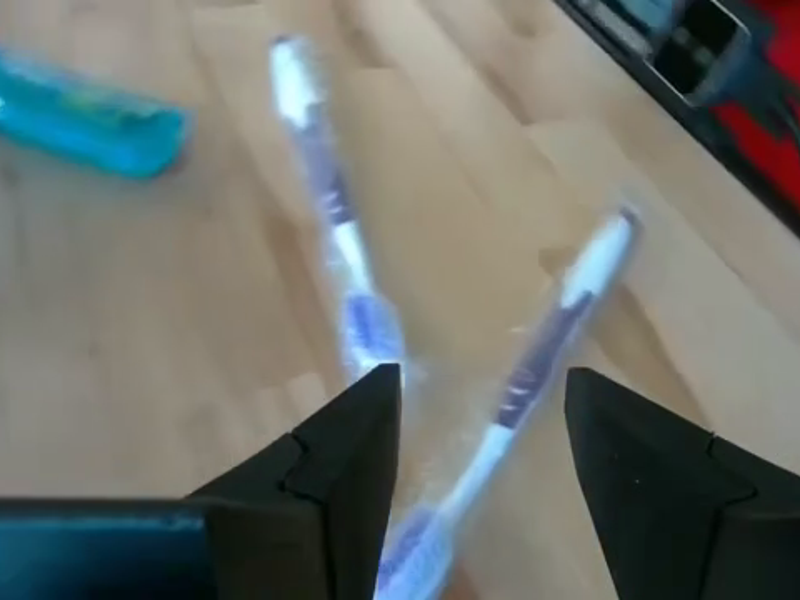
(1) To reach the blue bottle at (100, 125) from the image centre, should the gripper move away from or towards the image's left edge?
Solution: towards
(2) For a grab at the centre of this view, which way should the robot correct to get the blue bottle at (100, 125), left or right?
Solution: left
